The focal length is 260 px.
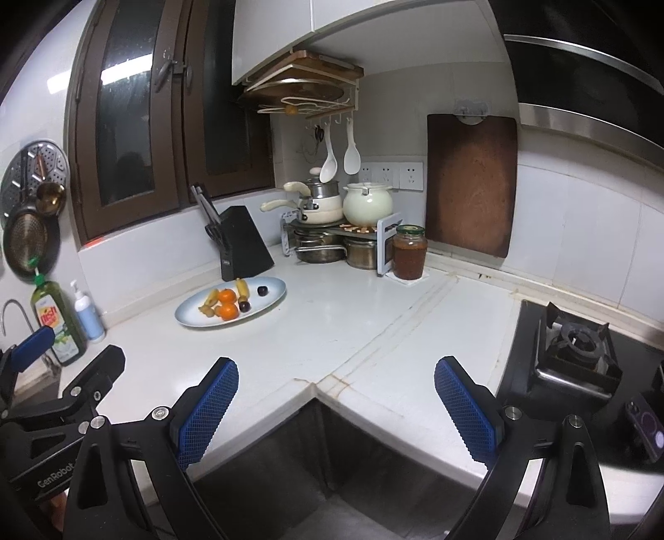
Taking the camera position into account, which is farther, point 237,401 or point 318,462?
point 318,462

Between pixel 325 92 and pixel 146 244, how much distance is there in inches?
26.72

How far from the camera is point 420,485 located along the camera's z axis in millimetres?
329

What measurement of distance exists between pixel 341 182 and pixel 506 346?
77.9 centimetres

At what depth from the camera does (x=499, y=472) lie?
0.043 meters

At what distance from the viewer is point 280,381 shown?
0.404m

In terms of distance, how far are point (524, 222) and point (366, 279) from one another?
497 millimetres

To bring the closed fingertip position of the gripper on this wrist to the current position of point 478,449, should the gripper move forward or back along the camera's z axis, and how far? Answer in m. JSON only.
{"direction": "back", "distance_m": 0.067}

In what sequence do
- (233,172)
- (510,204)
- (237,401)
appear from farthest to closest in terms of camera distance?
(233,172) > (510,204) > (237,401)

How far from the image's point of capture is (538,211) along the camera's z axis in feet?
1.653

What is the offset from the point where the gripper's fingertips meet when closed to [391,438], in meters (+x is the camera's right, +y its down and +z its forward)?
(0.077, 0.177, 0.177)

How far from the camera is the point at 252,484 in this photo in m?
0.371

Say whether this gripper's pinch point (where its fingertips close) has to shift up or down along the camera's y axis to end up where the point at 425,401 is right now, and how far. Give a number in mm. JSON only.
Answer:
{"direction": "down", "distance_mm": 140}

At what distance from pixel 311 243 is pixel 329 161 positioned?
28.5 centimetres

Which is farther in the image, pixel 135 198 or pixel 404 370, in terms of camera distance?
pixel 135 198

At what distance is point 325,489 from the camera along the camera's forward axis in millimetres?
685

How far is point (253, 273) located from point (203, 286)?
18.0 cm

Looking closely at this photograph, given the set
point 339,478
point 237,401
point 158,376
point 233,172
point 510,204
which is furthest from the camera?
point 233,172

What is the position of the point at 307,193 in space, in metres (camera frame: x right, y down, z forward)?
(-0.089, -0.289, 0.767)

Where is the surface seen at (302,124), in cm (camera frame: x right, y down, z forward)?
(-12.5, -60.8, 82.3)

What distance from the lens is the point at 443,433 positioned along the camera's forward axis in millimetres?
289

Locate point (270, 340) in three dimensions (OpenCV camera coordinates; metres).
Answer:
(-0.134, 0.112, 0.506)

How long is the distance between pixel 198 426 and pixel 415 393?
1.182ft

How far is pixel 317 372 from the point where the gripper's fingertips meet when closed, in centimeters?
31.4

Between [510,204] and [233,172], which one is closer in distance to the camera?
[510,204]

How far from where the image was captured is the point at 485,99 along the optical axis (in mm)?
467

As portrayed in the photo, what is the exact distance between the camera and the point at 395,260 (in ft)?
2.383
